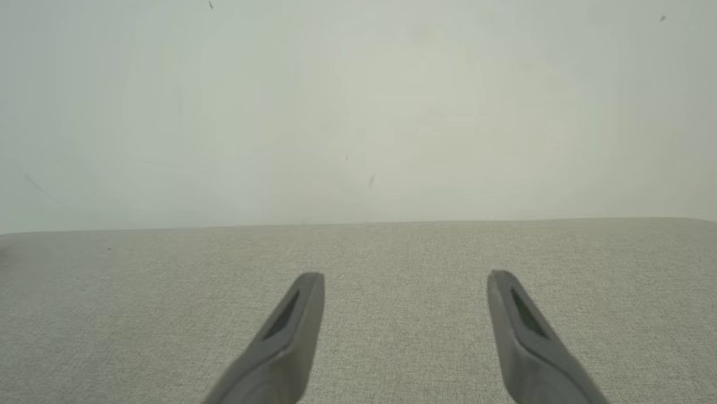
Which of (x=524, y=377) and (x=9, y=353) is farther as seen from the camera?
(x=9, y=353)

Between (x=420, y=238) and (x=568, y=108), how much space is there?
0.919 feet

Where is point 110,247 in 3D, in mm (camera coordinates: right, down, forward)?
(-262, 49, 471)

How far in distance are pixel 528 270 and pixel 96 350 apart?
0.329 m

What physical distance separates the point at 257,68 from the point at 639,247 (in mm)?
502

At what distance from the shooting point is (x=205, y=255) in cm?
42.3

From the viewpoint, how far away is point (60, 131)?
67.9 centimetres

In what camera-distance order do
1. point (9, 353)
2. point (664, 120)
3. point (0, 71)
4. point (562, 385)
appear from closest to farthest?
point (562, 385) < point (9, 353) < point (664, 120) < point (0, 71)

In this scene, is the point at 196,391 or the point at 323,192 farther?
the point at 323,192

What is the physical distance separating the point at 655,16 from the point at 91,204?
2.781 ft

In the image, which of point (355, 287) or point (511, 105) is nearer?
point (355, 287)

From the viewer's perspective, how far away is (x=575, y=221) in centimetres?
42.3

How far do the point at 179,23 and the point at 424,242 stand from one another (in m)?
0.434

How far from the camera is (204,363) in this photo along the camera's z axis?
0.275m

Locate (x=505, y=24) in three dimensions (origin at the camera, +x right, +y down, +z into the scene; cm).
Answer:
(17.7, -21.3, 49.2)

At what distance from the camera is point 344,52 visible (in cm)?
54.7

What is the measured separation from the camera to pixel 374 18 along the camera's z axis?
524mm

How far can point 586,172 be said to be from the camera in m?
0.534

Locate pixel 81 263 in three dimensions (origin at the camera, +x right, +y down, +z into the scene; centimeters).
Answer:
(-27.2, 6.2, 43.9)

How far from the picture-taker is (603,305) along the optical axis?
0.278 metres

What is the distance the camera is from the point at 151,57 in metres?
0.605

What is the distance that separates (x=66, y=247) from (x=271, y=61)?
0.322 metres

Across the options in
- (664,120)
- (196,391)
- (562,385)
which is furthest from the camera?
(664,120)
